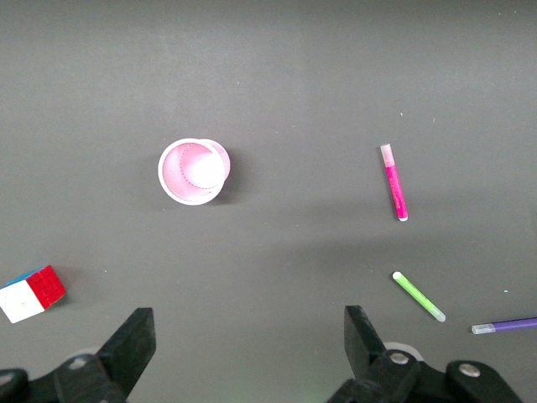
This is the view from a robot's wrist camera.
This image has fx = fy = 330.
Prompt: Vertically, in the gripper's view, how far is the pink marker at (x=392, y=174) from the jaws' center line?
Response: up: 0.080 m

Prompt: Gripper needs to go left or right to reach the pink marker at (x=392, y=174)?
Response: right

Prompt: fingers -> the cup at (x=195, y=165): lateral, vertical, depth?
Response: left: 0.113 m / up: 0.094 m / forward: 0.369 m

Prompt: how much further does the gripper need to advance to be level with the pink marker at (x=392, y=174)
Response: 0.373 m

